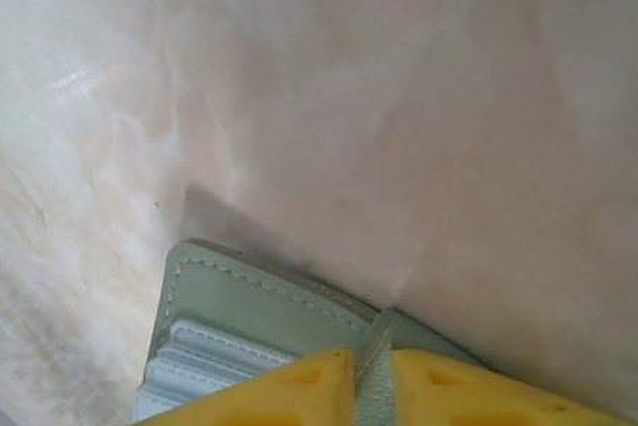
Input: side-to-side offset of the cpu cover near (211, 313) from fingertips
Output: I can't find the cpu cover in this picture.
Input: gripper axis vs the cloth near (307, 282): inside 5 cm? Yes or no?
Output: I can't see the cloth here.
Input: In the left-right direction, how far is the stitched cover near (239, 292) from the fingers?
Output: Left by 2.5 cm
